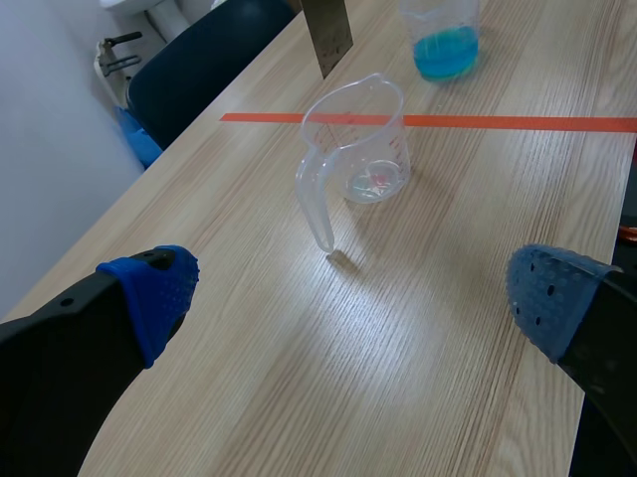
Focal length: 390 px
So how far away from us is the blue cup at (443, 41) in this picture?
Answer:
438 millimetres
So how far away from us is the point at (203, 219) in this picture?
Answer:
474 millimetres
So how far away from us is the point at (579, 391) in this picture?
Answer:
229 millimetres
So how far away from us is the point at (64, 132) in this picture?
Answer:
1402 millimetres
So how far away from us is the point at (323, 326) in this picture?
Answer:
321 millimetres
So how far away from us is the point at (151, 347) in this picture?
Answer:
98 millimetres
